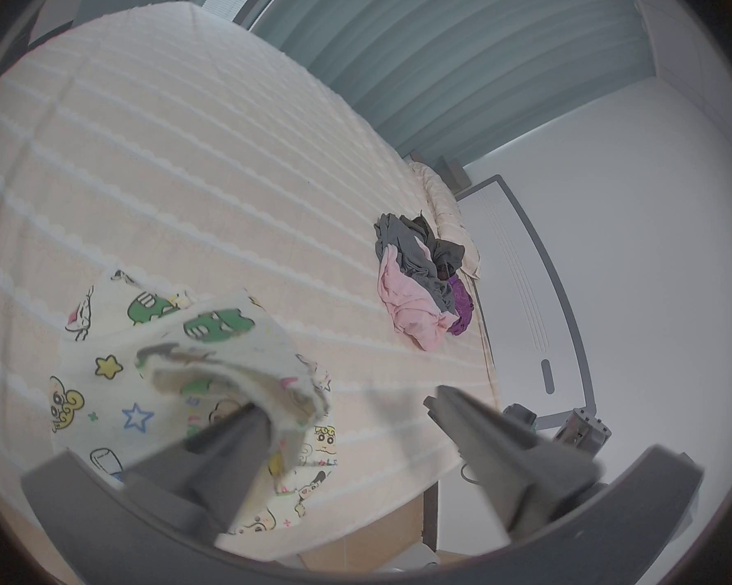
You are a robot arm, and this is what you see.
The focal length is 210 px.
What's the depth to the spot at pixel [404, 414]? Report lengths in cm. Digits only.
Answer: 38.2
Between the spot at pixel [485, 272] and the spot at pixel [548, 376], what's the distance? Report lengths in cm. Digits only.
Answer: 62.1
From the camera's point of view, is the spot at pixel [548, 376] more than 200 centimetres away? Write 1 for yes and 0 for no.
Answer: 0
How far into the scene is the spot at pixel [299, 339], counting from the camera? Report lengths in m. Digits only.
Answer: 0.275
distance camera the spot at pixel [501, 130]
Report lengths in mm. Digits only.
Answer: 1159
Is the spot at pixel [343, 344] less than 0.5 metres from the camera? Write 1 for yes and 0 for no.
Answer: 1
